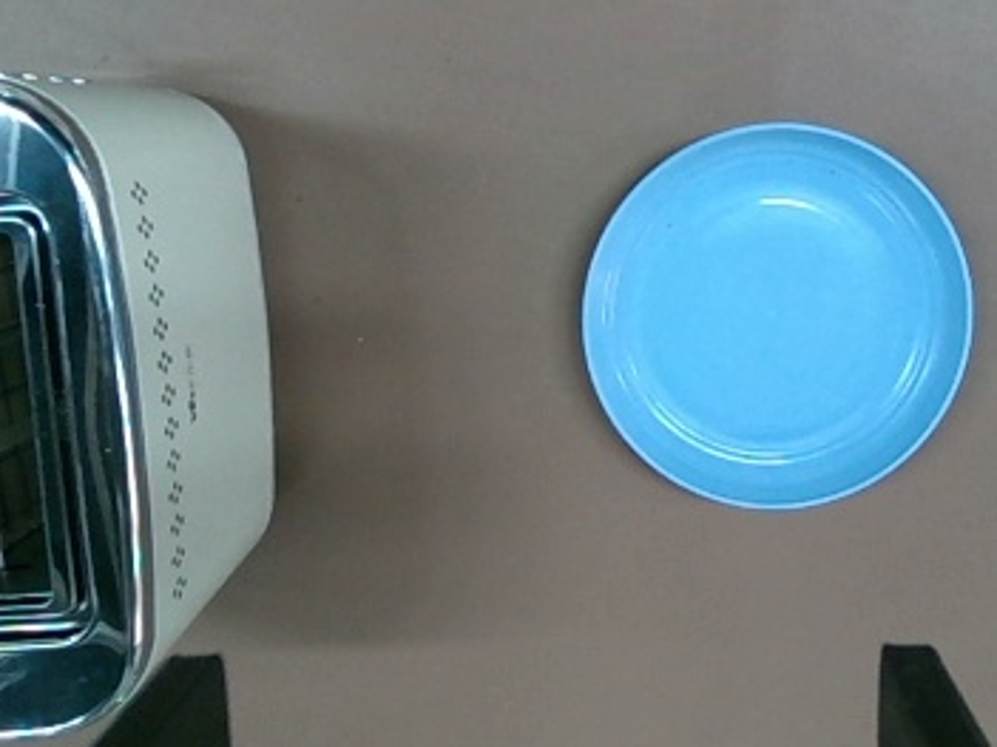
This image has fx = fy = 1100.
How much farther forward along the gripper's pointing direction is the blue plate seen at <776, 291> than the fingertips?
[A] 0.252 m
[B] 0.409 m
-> [B] 0.409 m
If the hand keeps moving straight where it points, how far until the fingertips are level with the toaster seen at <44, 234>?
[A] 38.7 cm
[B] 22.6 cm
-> [B] 22.6 cm
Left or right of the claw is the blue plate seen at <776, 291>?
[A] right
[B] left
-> [A] right
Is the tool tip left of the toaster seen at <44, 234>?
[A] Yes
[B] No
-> [B] No
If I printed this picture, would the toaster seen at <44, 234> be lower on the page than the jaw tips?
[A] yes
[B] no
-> [B] no
